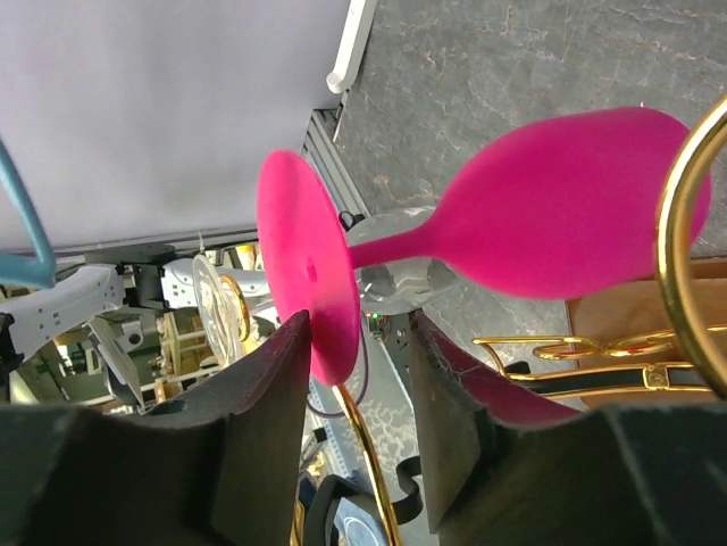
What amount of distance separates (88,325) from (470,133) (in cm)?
66.2

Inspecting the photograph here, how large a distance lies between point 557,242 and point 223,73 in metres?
0.573

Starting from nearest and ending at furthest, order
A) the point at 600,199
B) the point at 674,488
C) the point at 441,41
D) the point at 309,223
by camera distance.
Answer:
the point at 674,488 < the point at 309,223 < the point at 600,199 < the point at 441,41

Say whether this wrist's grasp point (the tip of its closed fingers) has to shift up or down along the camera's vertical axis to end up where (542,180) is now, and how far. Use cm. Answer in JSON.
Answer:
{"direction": "up", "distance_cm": 5.1}

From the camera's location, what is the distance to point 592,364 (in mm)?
321

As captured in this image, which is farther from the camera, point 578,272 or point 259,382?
point 578,272

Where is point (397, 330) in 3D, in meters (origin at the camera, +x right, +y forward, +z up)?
(0.047, 0.617, -0.078)

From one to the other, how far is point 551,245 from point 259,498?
0.423 ft

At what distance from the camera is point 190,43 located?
1.786 feet

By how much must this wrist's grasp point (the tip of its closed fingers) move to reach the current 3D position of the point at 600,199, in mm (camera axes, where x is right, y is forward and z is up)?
(87, 8, 44)

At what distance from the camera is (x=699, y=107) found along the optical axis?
0.889 feet

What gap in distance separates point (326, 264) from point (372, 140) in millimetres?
502

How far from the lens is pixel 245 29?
55.7 centimetres

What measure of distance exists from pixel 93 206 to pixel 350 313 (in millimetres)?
738

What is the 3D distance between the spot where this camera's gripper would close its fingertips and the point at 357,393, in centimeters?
64.6

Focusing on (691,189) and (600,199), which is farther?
(600,199)

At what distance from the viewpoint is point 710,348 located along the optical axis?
2.58 inches

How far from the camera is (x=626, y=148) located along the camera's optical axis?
162mm

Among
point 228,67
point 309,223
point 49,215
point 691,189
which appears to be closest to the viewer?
point 691,189

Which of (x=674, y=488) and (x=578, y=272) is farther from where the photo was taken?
(x=578, y=272)

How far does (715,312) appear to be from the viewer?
0.876 ft

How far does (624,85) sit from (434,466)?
0.319 meters

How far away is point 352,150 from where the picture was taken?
2.134ft

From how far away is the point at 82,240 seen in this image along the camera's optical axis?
764 mm

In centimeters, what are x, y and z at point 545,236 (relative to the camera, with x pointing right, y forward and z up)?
(6.5, 15.8, 1.4)

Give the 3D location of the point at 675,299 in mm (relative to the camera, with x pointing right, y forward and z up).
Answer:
(48, 67, -4)

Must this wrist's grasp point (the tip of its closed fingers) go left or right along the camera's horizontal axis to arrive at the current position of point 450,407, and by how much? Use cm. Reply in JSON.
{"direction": "right", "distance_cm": 1.7}
